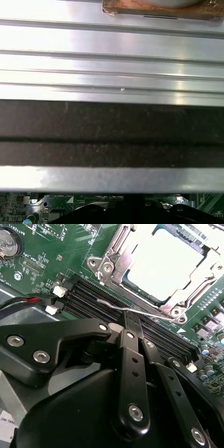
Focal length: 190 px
Input: What depth would a depth sensor at the camera report for the point at (x=177, y=48)?
Output: 22.8 centimeters.
Input: What depth would a depth sensor at the camera report for the slatted table at pixel (x=124, y=46)?
Output: 22.8 centimeters.
Input: What depth would a depth sensor at the camera report for the point at (x=31, y=26)?
Output: 23.1 centimeters.
Input: What depth would a depth sensor at the camera report for the point at (x=117, y=48)?
Output: 22.8 centimeters.
Input: What depth would a depth sensor at the camera report for the point at (x=37, y=78)?
Output: 22.3 centimeters.
Input: What depth would a depth sensor at the camera report for the point at (x=199, y=69)?
Output: 22.5 centimeters.
Input: How far away from the viewer does the point at (x=48, y=46) sit?
Output: 22.7 centimeters.
